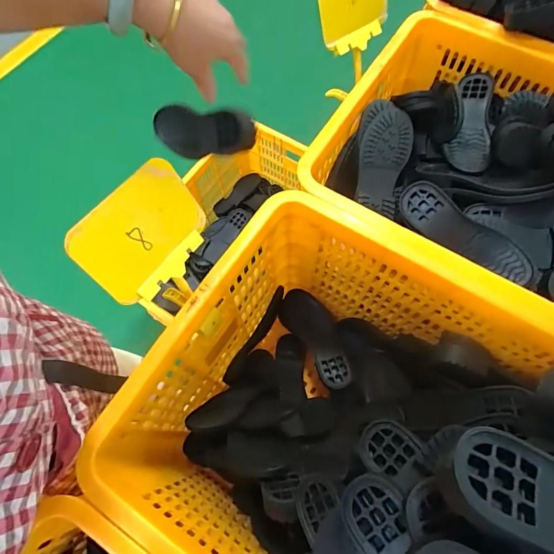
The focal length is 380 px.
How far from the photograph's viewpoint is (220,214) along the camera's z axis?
121.8 centimetres

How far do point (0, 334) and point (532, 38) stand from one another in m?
0.809

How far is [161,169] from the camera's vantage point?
1.332ft

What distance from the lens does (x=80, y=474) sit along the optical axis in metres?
0.386

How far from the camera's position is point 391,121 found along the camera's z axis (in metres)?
0.592

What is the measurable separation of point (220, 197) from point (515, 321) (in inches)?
39.13

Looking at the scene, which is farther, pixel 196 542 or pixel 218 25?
pixel 196 542

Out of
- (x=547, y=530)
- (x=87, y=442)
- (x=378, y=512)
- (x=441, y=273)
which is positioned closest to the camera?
(x=547, y=530)

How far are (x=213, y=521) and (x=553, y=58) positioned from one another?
2.811ft

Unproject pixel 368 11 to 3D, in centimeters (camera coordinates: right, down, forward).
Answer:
(13.7, -39.6, 57.3)

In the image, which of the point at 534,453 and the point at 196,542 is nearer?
the point at 534,453

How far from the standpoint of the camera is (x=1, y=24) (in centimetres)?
30.3

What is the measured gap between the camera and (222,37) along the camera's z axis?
0.360 metres

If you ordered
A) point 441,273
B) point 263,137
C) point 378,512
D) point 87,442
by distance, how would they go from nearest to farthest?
point 378,512 < point 87,442 < point 441,273 < point 263,137

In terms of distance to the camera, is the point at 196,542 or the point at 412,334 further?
the point at 412,334

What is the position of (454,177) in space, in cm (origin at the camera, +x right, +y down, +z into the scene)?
(27.3, -15.3, 59.0)

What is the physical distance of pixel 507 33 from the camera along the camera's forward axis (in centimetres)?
62.8

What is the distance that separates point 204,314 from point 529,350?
411mm

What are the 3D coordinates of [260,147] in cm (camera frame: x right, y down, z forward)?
(-5.3, -40.5, 120.2)

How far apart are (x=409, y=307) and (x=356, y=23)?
43.3cm

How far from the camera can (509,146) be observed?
0.576m

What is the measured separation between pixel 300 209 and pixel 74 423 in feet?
1.176

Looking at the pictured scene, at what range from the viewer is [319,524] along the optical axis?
419 millimetres
